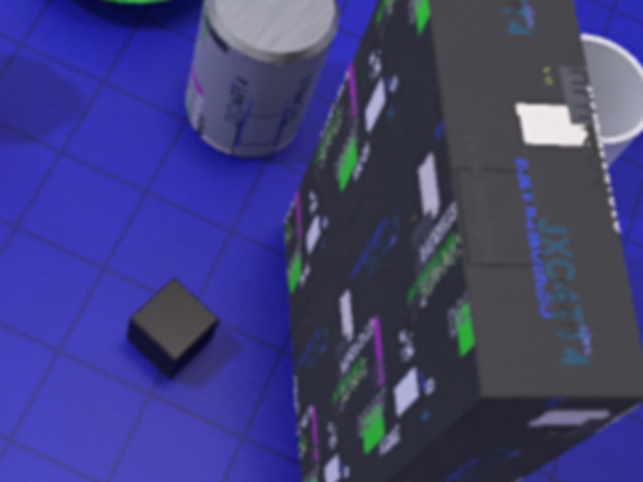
How far back from the lens is the can at 259,52 (inches)? Return JSON.
Answer: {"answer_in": 23.8}
depth of the box at 456,245
(in inches) Return JSON.
Answer: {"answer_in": 15.3}
The block at 172,327 is how far from the camera (inches)? Return JSON.
Answer: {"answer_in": 23.8}
What's the camera depth reading for the point at 315,285 (inches)? Return JSON.
Answer: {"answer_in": 23.5}
How far is the point at 351,309 from me, looking through this camera (inches)? Return JSON.
Answer: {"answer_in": 20.6}
Depth check: which is nearer the camera, the point at 287,381 or the point at 524,110? Return JSON.
Answer: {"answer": "point at 524,110"}
